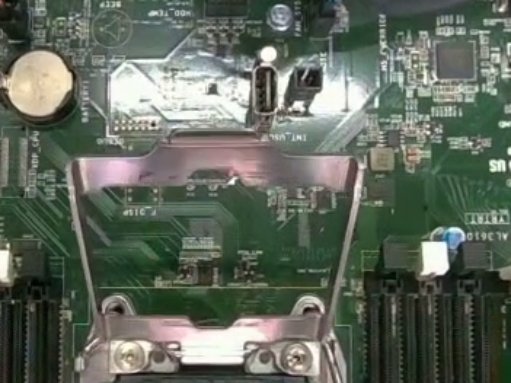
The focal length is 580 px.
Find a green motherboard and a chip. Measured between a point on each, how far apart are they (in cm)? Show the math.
Green motherboard: at (495, 120), depth ≈ 16.8 cm
Chip: at (456, 63), depth ≈ 17.0 cm
Offset in the image plane ≈ 2.0 cm
Depth offset = 17.0 - 16.8 = 0.2 cm
Straight-line distance = √(offset in the image plane² + depth offset²) = √(2.0² + 0.2²) = 2.0 cm
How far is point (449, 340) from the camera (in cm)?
16.1
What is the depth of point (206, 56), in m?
0.173
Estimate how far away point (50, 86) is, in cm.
16.7
